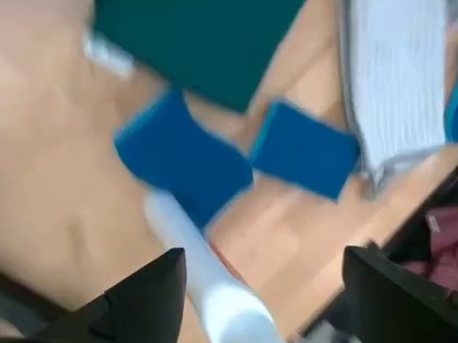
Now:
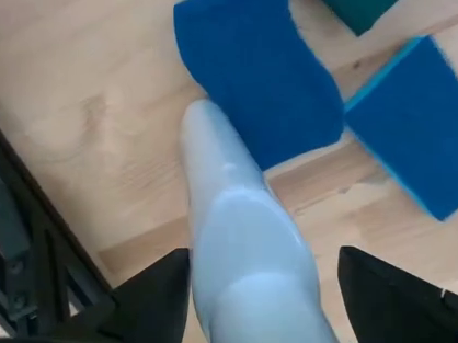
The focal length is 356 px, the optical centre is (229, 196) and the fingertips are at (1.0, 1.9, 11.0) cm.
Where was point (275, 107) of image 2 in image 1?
[205, 178]
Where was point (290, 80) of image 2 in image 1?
[208, 158]
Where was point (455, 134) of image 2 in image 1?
[321, 148]
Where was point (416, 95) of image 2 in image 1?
[289, 136]
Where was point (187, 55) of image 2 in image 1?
[132, 164]
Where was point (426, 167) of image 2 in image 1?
[313, 173]
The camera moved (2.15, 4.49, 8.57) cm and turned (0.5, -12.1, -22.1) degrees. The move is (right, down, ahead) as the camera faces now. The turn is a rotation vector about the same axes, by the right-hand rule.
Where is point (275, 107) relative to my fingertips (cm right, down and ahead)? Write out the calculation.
In image 1: (205, 178)
Lens distortion: small
Without the rotation = (205, 178) rotated by (-0.5, 12.1, 22.1) degrees = (287, 188)
Disparity in y = 188 - 107 = 81 px
Pixels from centre = 188 - 196 = -8 px
Depth = (focal length * move down - pixels from centre * move ahead) / disparity = (356 * 4.49 - (-8) * 8.57) / 81 = (1598.44 - (-68.56)) / 81 = 1667 / 81 = 20.6 cm
Right of the camera = (x - centre x) * depth / focal length = (275 - 229) * 20.6 / 356 = 2.7 cm
Down from the camera = (y - centre y) * depth / focal length = (107 - 196) * 20.6 / 356 = -5.2 cm
From the fingertips = (right, down, depth) - fingertips = (2.7, -5.2, 20.6) - (1.0, 1.9, 11.0) = (1.7, -7.1, 9.6) cm
Is that point where the fingertips would close? no
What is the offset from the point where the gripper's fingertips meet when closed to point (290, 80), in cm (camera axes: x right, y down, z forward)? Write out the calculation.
In image 1: (208, 158)
Lens distortion: small
Without the rotation = (208, 158) rotated by (-0.5, 12.1, 22.1) degrees = (297, 170)
Disparity in y = 170 - 80 = 90 px
Pixels from centre = 170 - 196 = -26 px
Depth = (focal length * move down - pixels from centre * move ahead) / disparity = (356 * 4.49 - (-26) * 8.57) / 90 = (1598.44 - (-222.82)) / 90 = 1821.26 / 90 = 20.2 cm
Right of the camera = (x - centre x) * depth / focal length = (290 - 229) * 20.2 / 356 = 3.5 cm
Down from the camera = (y - centre y) * depth / focal length = (80 - 196) * 20.2 / 356 = -6.6 cm
From the fingertips = (right, down, depth) - fingertips = (3.5, -6.6, 20.2) - (1.0, 1.9, 11.0) = (2.5, -8.5, 9.2) cm
Is that point where the fingertips would close? no
